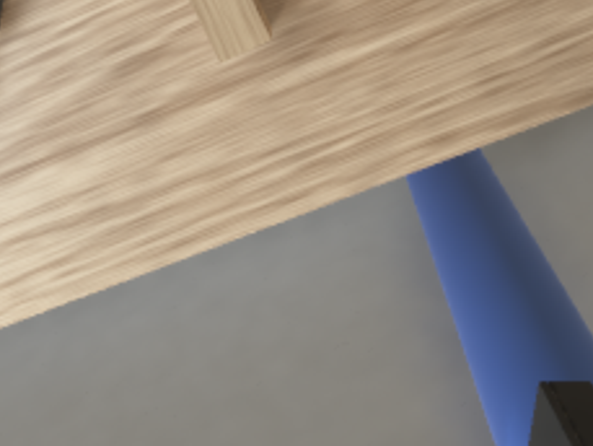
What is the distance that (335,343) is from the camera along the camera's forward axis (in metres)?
0.963

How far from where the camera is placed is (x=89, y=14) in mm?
401

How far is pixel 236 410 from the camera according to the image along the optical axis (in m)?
0.925

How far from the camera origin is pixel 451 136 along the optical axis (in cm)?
43.0

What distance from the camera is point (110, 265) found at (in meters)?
0.460

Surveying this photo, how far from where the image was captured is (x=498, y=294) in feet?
2.082

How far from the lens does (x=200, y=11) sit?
378 mm
